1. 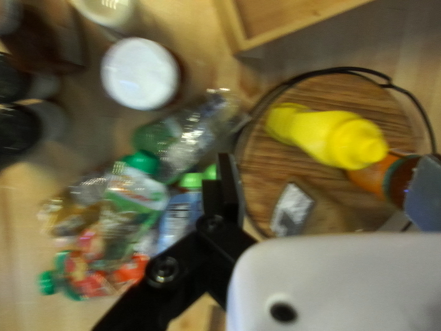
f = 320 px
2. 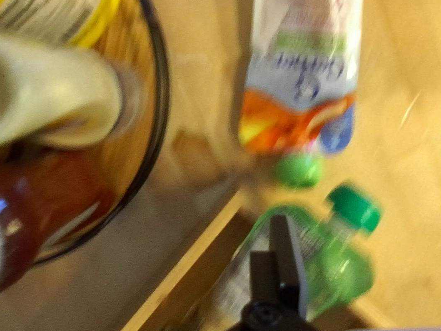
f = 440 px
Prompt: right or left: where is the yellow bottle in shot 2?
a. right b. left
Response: b

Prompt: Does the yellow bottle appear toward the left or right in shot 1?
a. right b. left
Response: a

